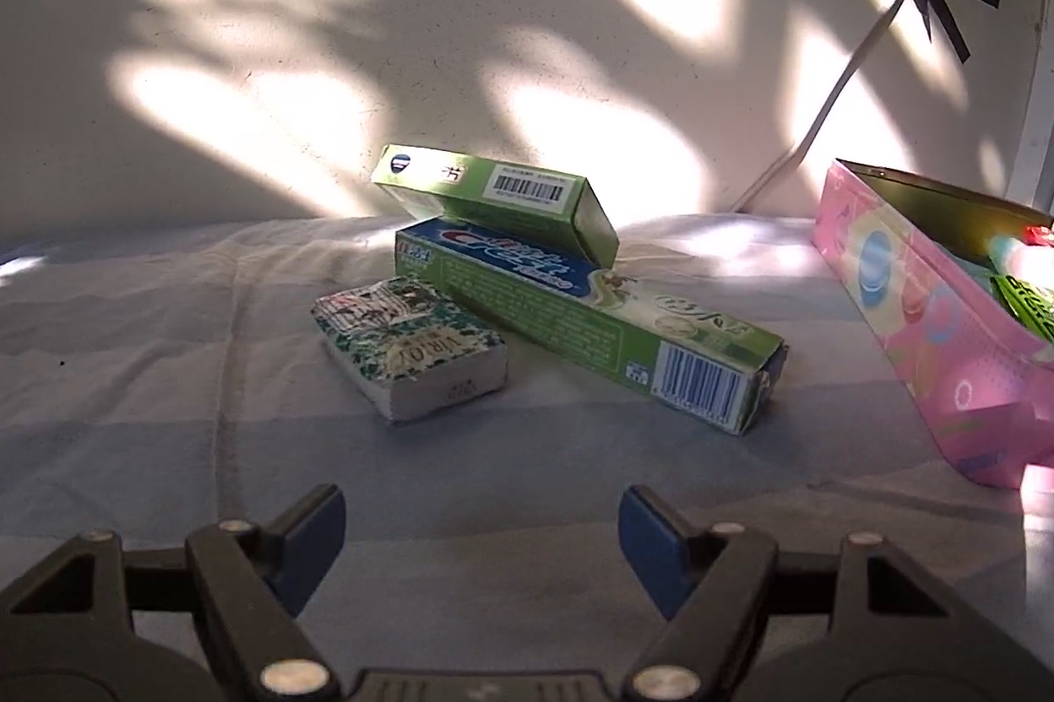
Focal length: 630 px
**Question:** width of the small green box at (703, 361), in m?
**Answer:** approx. 0.045 m

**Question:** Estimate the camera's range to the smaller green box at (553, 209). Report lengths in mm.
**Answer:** approx. 297 mm

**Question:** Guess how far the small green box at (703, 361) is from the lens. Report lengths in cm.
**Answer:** approx. 23.4 cm

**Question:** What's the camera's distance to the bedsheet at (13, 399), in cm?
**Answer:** approx. 23.3 cm

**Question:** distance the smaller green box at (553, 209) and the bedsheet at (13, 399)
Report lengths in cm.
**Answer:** approx. 27.4 cm

